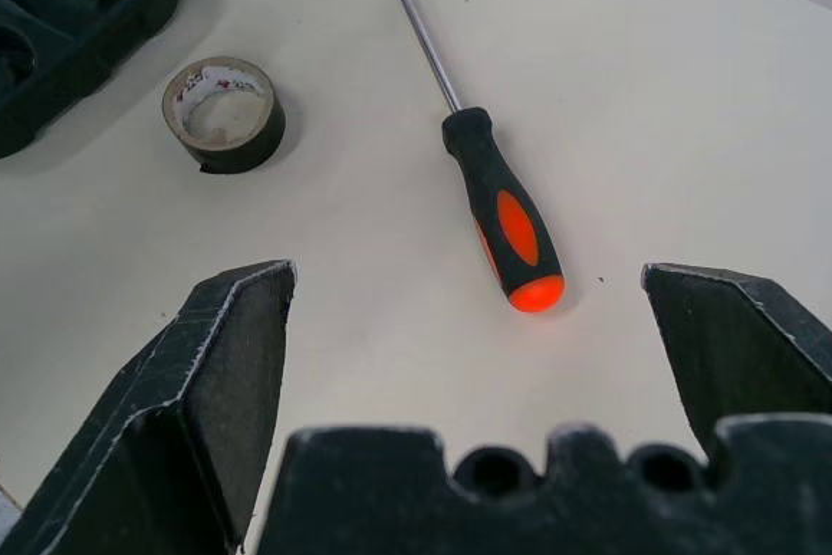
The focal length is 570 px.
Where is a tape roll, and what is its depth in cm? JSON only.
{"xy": [222, 107], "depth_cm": 26.4}
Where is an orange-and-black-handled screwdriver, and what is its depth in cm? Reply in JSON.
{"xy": [516, 240], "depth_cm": 22.7}
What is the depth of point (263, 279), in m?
0.086
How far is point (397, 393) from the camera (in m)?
0.222
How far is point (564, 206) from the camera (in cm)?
24.3
